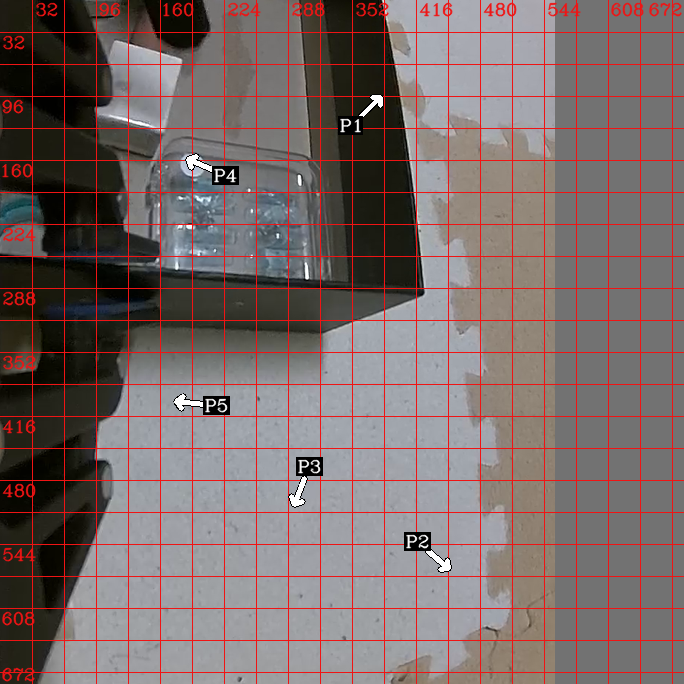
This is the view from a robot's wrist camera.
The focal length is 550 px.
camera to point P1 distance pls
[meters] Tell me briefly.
0.196 m.
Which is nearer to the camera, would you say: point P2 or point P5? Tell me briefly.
Point P5 is nearer.
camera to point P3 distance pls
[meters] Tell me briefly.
That's 0.215 m.
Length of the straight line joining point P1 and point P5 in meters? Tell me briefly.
Looks like 0.140 m.
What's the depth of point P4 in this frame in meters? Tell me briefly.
Maybe 0.198 m.
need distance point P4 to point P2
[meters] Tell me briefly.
About 0.216 m.
